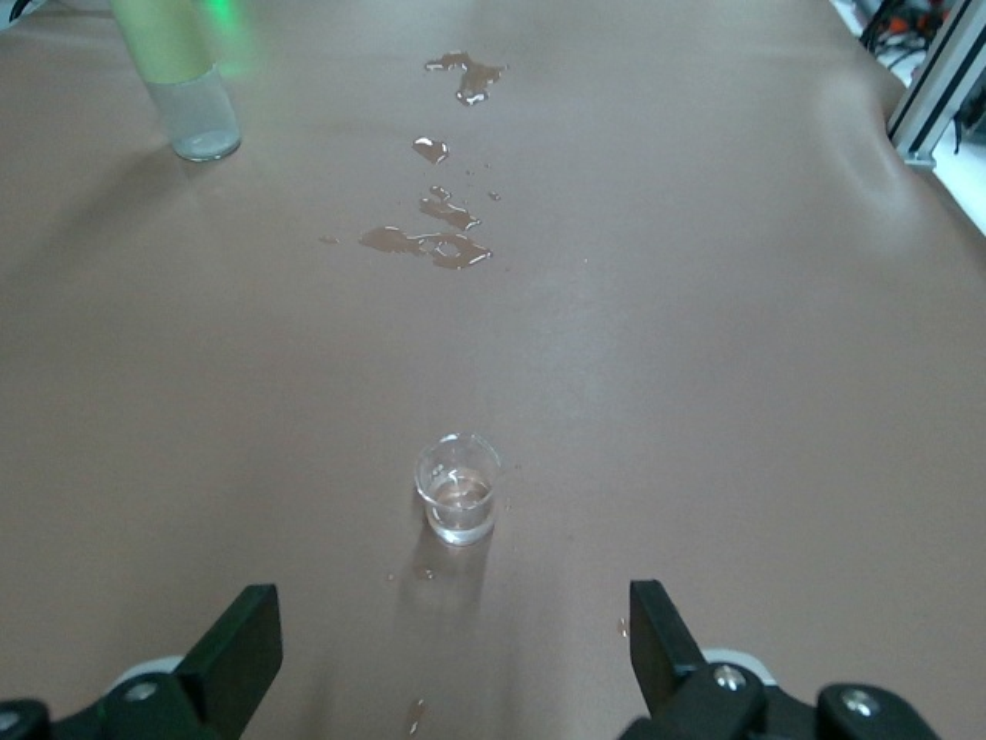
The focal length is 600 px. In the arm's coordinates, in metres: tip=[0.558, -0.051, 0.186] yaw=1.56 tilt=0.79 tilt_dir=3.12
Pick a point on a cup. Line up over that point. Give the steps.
Cup: at (456, 470)
Going straight down, the gripper lands at: (471, 714)
Gap right in the image: about -0.013 m
Gap up in the image: about 0.149 m
Image right, in the arm's axes = (cos(yaw), sin(yaw)) = (cos(1.56), sin(1.56)) = (0.011, 1.000)
Image up, in the arm's axes = (-sin(yaw), cos(yaw)) = (-1.000, 0.011)
Move = gap right * image right + gap up * image up = -0.013 * (0.011, 1.000) + 0.149 * (-1.000, 0.011) = (-0.149, -0.011) m
Target = tip + move = (0.558, -0.051) + (-0.149, -0.011) = (0.409, -0.062) m
Distance to move = sqrt((-0.149)^2 + (-0.011)^2) = 0.149 m
Lined up before moving (within 0.02 m)? 0.149 >= 0.02, so no
